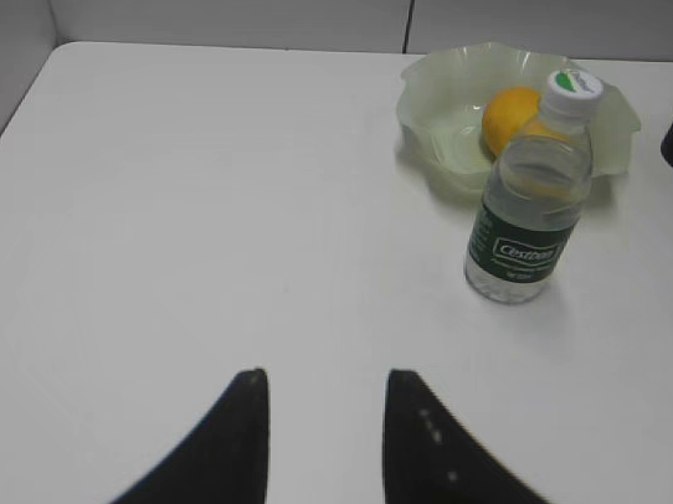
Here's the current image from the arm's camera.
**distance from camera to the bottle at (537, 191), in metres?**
0.382 metres

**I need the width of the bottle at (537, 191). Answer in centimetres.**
6.0 centimetres

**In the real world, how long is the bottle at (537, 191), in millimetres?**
171 millimetres

